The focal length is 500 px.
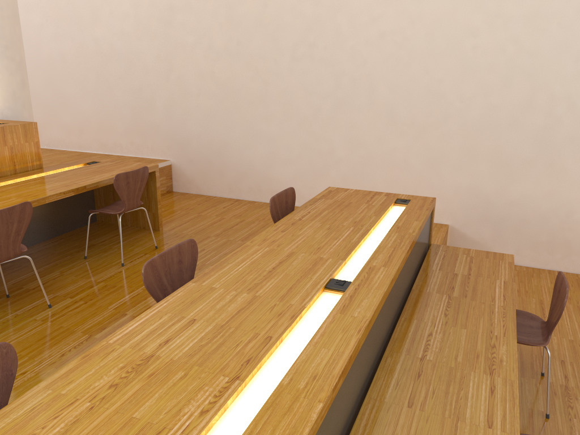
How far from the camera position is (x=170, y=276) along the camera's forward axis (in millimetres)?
2163

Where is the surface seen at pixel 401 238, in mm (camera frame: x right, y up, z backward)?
(576, -109, -2584)

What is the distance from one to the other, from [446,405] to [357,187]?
341 centimetres

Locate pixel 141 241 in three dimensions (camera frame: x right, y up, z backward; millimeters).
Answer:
(-1265, -201, -4290)

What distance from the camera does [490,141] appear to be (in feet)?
14.7

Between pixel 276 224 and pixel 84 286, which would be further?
pixel 84 286

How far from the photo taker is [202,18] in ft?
17.2

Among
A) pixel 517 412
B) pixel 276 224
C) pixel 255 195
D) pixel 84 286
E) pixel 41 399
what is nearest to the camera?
pixel 41 399

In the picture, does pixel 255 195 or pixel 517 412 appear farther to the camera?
pixel 255 195

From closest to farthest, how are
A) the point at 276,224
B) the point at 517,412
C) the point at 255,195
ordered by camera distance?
the point at 517,412 < the point at 276,224 < the point at 255,195

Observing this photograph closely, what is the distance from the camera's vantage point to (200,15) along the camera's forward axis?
523cm

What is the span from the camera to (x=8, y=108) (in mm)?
4365

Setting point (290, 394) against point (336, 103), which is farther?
point (336, 103)

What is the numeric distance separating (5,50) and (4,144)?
962 mm

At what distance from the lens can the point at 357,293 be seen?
1966 millimetres

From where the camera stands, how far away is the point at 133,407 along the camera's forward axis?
1.30 meters

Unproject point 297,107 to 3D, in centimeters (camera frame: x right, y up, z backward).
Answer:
(7, 112, -509)

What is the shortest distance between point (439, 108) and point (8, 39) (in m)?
3.79

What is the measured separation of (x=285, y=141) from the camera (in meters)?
5.24

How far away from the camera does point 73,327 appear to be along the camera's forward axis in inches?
114

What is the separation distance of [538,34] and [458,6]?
27.4 inches

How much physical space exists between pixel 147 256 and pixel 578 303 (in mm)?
3399

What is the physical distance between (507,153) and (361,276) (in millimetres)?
2958
